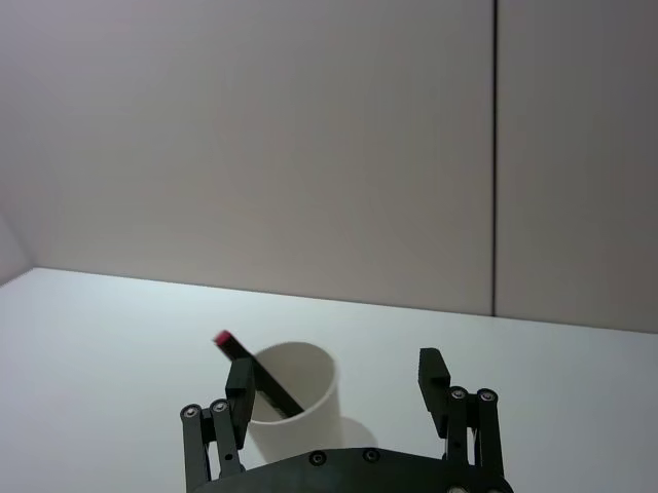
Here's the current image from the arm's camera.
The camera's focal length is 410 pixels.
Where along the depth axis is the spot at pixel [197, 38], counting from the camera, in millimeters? 468 mm
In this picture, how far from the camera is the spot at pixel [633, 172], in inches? 14.9 in
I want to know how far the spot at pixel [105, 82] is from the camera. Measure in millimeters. 546 mm
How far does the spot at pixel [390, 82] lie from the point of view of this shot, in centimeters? 41.7 cm
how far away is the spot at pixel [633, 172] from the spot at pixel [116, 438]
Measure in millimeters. 605 mm
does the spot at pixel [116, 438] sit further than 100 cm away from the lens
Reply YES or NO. NO
